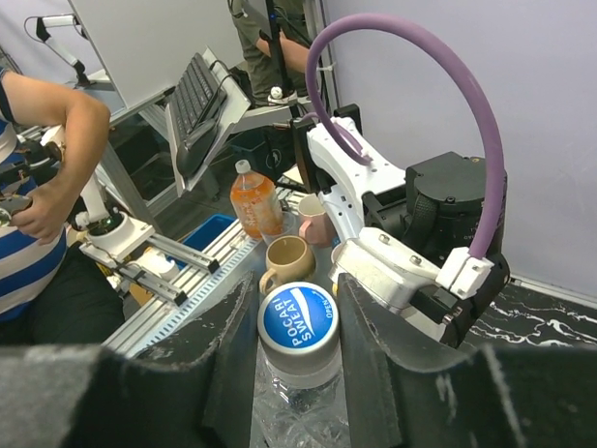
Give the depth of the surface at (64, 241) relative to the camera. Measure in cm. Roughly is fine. About 100 centimeters
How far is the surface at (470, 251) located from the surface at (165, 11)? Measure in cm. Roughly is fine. About 237 centimeters
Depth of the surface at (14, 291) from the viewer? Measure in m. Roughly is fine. About 0.88 meters
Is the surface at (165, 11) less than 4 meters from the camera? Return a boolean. True
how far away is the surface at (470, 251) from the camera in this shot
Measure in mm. About 166 millimeters
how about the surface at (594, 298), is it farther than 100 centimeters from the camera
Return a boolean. False
